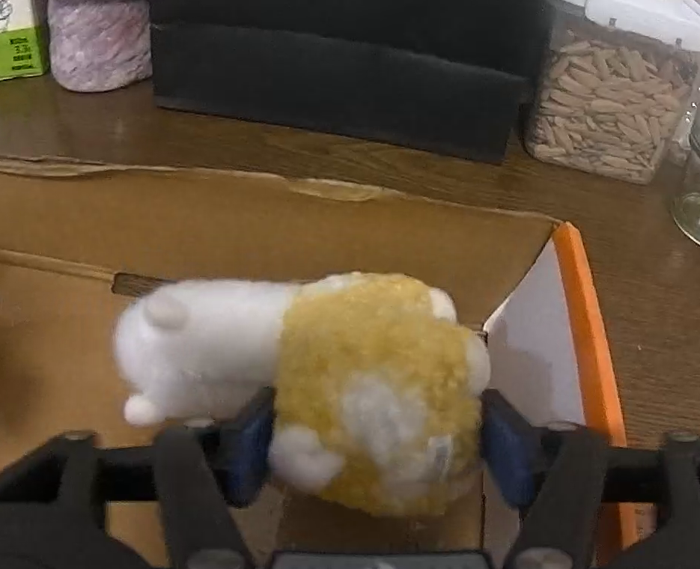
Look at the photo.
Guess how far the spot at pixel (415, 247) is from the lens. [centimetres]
The spot at pixel (415, 247) sits about 21.5 cm away.
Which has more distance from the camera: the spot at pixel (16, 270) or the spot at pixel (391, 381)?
The more distant is the spot at pixel (16, 270).
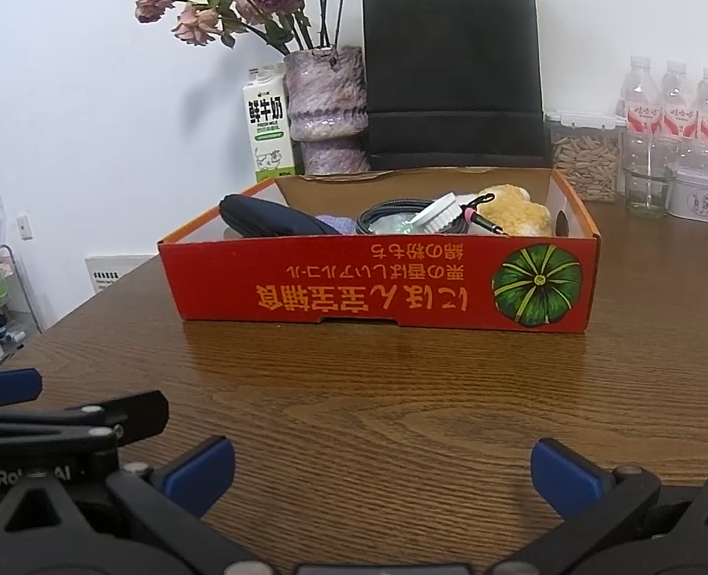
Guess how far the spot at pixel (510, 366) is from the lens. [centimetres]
The spot at pixel (510, 366) sits about 26.3 cm away.
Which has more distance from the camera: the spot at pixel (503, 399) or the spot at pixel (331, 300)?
The more distant is the spot at pixel (331, 300).
